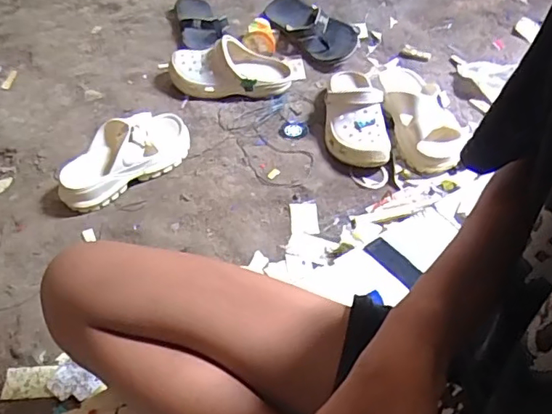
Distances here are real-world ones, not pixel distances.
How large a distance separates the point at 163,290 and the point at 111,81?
70.9 cm

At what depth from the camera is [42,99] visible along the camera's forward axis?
104.8 cm

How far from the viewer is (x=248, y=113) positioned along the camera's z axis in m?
1.016

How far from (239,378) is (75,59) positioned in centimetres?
89.0

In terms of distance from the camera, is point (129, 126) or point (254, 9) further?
point (254, 9)

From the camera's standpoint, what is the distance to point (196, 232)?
0.840 metres

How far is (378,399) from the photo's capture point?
0.959 feet

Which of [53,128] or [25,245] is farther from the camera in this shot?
[53,128]

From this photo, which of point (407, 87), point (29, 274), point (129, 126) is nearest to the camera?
point (29, 274)

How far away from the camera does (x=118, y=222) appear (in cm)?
83.6

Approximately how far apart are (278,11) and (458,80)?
0.415 m

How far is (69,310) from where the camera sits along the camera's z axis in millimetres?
511

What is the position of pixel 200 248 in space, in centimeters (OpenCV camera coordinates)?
(-11.7, 6.3, 81.8)

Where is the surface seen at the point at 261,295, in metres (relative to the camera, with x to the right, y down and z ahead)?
(-0.014, 0.085, 0.508)

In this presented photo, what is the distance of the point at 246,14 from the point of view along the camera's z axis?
4.044ft

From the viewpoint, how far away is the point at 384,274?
685 mm

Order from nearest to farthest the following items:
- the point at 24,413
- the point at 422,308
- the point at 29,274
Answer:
the point at 422,308 < the point at 24,413 < the point at 29,274

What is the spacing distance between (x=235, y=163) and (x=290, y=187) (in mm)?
113

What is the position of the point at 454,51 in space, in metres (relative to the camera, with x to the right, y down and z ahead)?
(0.368, -0.321, 1.124)

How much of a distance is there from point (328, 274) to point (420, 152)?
0.328 m

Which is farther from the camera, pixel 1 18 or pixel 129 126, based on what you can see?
pixel 1 18

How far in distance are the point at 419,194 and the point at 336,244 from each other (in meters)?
0.167

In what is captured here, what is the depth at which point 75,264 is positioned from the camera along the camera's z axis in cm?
52.2
